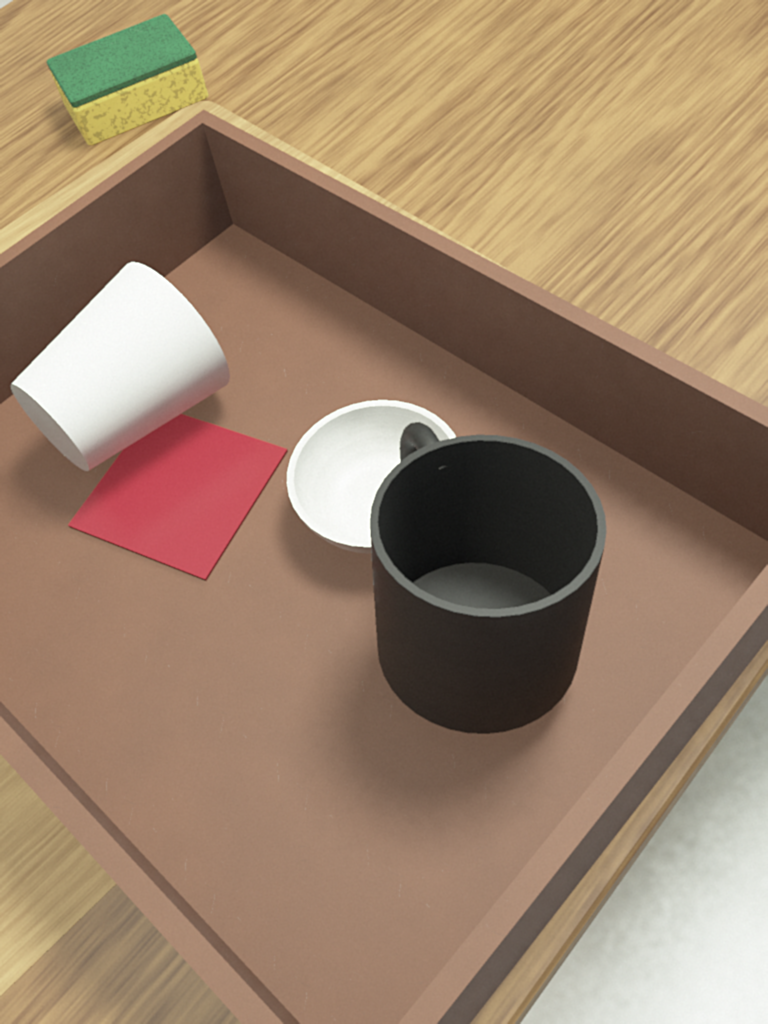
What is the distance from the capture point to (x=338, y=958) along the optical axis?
0.380 meters

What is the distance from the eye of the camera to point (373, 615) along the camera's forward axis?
1.503 ft

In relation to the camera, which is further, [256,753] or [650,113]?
[650,113]

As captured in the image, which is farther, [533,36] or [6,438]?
[533,36]

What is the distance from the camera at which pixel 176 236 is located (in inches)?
23.14

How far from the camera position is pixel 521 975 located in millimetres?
373

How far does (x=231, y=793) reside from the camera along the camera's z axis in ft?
1.378

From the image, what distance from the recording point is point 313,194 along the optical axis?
1.727 feet

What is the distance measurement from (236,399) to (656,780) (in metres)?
0.288

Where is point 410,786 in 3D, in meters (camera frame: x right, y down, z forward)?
(0.011, 0.113, 0.413)

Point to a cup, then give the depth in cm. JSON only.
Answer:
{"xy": [121, 369], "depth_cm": 47.4}

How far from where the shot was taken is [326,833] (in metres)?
0.406

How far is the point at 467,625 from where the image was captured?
34.0 cm

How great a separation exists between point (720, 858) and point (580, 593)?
37.59 inches

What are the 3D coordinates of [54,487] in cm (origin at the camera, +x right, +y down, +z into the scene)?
(-17.1, -1.3, 52.0)

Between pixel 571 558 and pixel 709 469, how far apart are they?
9.3 centimetres

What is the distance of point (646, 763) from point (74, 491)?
319mm

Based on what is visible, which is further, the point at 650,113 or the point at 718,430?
the point at 650,113

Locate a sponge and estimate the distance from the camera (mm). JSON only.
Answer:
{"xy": [128, 78], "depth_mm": 659}
